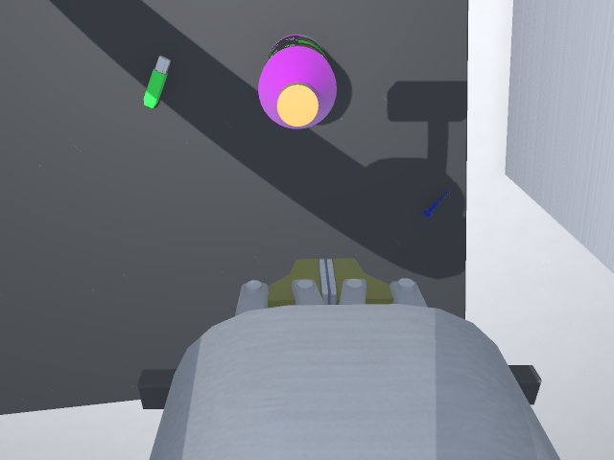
Could you check which is nearer to the camera, the bolt at (435,204) or the plug at (156,82)? -> plug
Is the bottle at (296,73) in excess of 20 cm from the lens? -> yes
pixel (211,41) or pixel (114,443) nearer to camera -> pixel (211,41)
Depth of pixel (44,341) from the viewer? Give it in cm. Round it. -> 68
